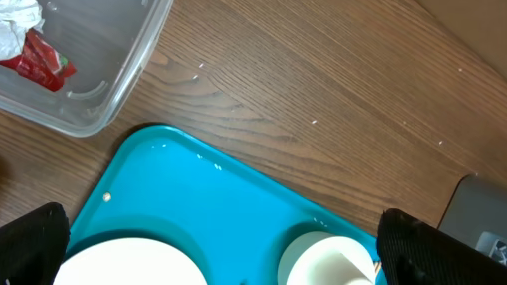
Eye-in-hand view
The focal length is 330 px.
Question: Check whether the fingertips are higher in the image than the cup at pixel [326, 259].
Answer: Yes.

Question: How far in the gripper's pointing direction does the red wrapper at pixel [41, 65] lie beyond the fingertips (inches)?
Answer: Approximately 8.3 in.

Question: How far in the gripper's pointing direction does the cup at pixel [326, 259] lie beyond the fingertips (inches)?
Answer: Approximately 7.1 in.

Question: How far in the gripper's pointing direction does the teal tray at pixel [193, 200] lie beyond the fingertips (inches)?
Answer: Approximately 8.5 in.

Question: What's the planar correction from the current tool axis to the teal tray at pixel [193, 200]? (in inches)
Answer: The sideways and vertical offset from the gripper's axis to the teal tray at pixel [193, 200] is 1.4 in left and 7.4 in down.

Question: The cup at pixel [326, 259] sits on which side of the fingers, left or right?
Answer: Right for the cup at pixel [326, 259].

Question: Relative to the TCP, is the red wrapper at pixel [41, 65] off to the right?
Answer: no

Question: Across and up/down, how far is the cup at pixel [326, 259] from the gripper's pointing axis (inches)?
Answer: Aligning the claw with the cup at pixel [326, 259] in the tool frame takes 4.5 in right and 9.5 in down.

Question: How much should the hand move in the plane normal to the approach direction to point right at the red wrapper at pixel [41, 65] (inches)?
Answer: The gripper should go 6.6 in left and 1.0 in down.

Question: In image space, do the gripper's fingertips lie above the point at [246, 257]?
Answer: Yes.

